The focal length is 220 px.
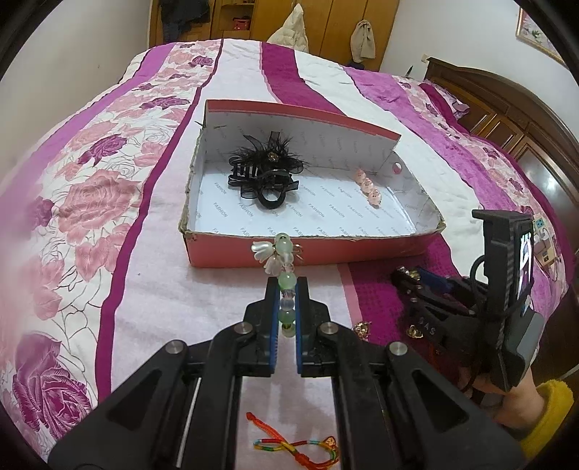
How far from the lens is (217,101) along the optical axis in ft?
0.688

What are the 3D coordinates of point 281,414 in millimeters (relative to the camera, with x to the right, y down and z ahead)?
(-3, 127, 114)

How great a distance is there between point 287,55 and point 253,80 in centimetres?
46.4

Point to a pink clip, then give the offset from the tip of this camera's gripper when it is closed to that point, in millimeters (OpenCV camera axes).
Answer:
(369, 186), offset (116, -95, 157)

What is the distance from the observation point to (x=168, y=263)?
0.172 meters

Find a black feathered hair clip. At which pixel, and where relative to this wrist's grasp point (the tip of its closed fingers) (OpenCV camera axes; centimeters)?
(266, 174), offset (-1.9, -9.3, 9.4)

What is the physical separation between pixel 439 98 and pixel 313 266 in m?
1.673

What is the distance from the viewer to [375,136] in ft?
0.911

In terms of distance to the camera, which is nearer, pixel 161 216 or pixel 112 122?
pixel 161 216

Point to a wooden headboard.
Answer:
[507,109]

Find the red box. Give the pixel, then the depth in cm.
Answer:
(229, 252), 16.2 cm

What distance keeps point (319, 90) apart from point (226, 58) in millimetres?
477

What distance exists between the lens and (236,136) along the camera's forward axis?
253 millimetres

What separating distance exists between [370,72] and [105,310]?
1.560 m

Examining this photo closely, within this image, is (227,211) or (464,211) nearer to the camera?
(227,211)

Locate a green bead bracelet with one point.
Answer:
(284, 269)

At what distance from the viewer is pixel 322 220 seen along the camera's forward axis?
24.1cm

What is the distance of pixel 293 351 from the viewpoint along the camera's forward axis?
5.78 inches

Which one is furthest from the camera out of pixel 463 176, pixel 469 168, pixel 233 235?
pixel 469 168

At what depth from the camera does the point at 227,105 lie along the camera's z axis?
21.7 centimetres

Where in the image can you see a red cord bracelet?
[291, 446]

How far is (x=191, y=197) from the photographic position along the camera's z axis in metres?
0.173

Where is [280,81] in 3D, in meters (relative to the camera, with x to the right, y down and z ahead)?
(-0.019, -0.569, 0.713)
